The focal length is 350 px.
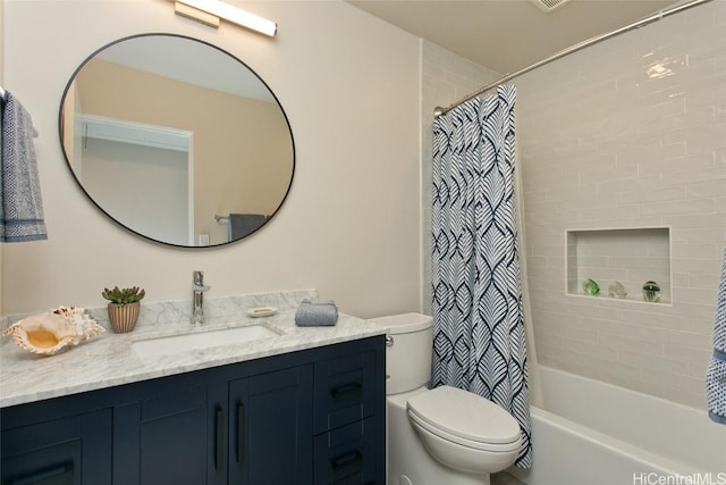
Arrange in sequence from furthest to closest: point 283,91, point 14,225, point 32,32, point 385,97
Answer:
point 385,97 → point 283,91 → point 32,32 → point 14,225

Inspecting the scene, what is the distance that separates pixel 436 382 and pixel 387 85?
1800mm

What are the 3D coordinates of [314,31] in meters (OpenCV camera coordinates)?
(-0.25, -1.09, 1.79)

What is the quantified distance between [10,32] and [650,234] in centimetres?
300

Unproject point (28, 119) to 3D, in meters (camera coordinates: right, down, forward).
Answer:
(-0.99, -0.36, 1.03)

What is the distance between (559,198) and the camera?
229cm

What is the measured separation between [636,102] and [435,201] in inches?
48.6

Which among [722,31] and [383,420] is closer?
[383,420]

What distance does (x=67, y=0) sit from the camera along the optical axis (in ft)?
4.08

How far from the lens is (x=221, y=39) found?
5.04 feet

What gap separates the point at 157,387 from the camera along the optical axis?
0.89 metres

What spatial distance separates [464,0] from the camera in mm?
1876

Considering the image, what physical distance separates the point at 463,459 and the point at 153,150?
169 cm

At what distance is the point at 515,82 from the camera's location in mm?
2627

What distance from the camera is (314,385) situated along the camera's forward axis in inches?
44.7

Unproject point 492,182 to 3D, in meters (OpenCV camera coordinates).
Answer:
(0.66, -0.30, 1.76)

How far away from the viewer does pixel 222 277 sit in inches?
59.4

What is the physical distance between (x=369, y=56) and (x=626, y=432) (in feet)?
8.13

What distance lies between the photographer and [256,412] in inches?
40.3

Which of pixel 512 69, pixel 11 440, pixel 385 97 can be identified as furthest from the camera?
pixel 512 69

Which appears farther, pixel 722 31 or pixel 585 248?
pixel 585 248

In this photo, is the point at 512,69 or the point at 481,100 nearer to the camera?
the point at 481,100

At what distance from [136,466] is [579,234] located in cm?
251
